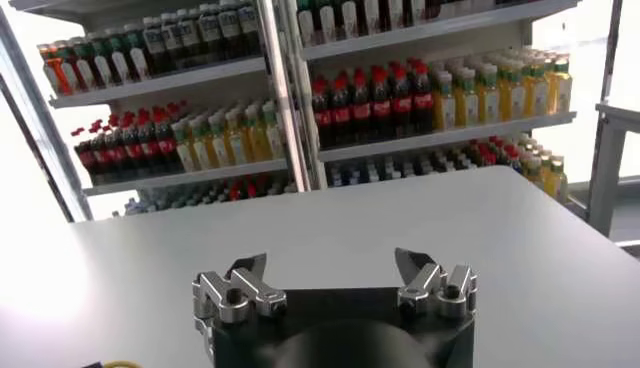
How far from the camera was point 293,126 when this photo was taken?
42.24 inches

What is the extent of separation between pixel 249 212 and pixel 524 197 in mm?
491

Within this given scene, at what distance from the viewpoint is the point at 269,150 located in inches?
48.68

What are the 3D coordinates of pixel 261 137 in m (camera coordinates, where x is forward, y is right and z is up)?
(1.218, -0.231, 0.178)

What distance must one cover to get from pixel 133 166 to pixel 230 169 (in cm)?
41.6

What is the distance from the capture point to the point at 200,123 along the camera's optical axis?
1.23m

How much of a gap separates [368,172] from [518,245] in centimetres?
89.0

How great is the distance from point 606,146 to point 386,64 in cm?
80.7

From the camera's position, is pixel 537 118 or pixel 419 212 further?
pixel 537 118

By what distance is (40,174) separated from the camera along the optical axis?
205.6cm

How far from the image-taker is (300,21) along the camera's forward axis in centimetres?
108.7

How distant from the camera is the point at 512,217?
48.1cm

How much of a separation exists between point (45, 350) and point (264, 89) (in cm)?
122.9

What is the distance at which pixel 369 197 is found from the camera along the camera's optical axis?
2.062 feet

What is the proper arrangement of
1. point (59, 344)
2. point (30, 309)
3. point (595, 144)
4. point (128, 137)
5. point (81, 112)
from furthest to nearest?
point (81, 112) → point (128, 137) → point (595, 144) → point (30, 309) → point (59, 344)

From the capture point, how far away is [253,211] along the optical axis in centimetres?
65.9

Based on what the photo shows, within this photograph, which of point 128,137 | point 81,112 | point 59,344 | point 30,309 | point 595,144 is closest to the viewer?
point 59,344

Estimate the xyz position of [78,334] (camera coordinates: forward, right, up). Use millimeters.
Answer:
(405, -306, -186)

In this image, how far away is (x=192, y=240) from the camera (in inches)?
23.16

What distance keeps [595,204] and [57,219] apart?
287.4 centimetres

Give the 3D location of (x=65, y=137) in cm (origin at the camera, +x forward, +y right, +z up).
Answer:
(194.8, -155.0, 28.8)

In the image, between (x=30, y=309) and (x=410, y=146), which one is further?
(x=410, y=146)

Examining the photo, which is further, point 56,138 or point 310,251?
point 56,138
